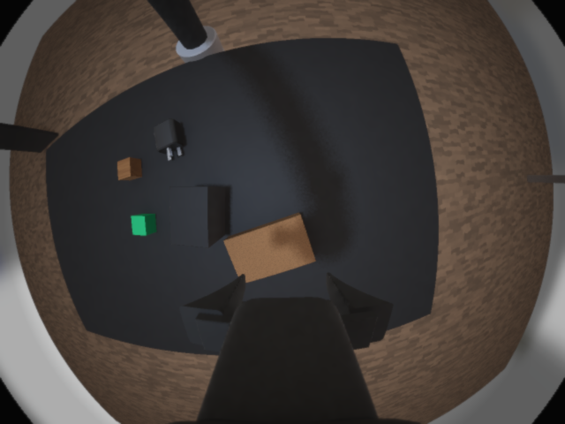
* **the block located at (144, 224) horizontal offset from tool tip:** left: 25 cm
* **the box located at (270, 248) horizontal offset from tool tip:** left: 2 cm
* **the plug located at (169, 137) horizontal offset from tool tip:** left: 19 cm
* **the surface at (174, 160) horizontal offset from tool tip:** left: 20 cm
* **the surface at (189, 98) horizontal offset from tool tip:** left: 18 cm
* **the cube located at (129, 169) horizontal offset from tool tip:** left: 28 cm
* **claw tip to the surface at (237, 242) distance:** 18 cm
